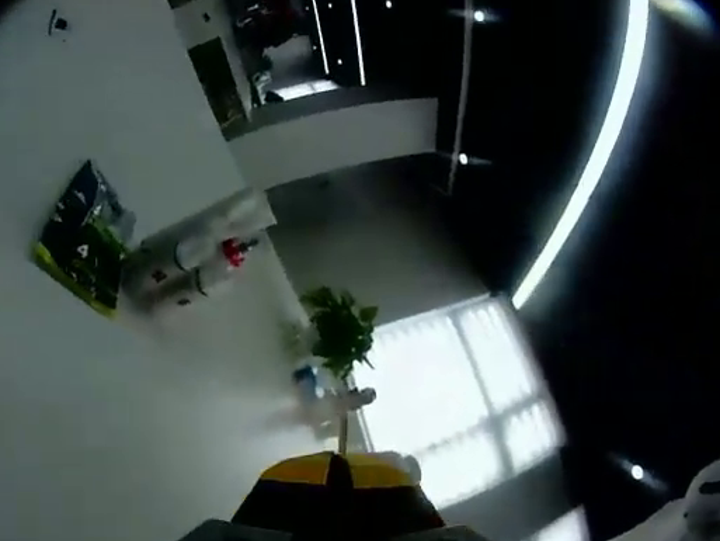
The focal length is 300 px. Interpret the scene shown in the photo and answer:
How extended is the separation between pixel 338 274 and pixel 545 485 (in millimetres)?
2813

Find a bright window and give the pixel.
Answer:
[458, 388]

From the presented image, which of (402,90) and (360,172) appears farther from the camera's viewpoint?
(360,172)

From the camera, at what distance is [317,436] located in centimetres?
101.1

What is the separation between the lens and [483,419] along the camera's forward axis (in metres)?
2.092

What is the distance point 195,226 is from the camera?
0.900 ft

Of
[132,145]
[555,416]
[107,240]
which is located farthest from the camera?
[555,416]

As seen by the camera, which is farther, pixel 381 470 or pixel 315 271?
pixel 315 271

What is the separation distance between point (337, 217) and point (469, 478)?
9.556 feet

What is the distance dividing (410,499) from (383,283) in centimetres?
279.3

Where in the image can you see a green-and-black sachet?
(83,233)

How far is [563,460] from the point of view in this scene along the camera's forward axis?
177.8cm

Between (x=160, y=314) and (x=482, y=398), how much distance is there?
2.504 metres

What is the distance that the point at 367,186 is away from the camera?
3.617 meters

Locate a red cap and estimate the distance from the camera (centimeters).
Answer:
[233,250], 32.4 centimeters

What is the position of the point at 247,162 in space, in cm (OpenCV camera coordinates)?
(-103.6, -106.3, 255.6)

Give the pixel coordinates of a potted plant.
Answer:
(338,325)

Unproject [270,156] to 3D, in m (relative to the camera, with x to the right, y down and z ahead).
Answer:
(-0.824, -1.107, 2.590)

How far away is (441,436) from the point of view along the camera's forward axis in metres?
2.041

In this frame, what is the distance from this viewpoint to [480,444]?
1.969m

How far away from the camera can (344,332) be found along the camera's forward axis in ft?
3.739

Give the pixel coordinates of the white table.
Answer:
[51,416]
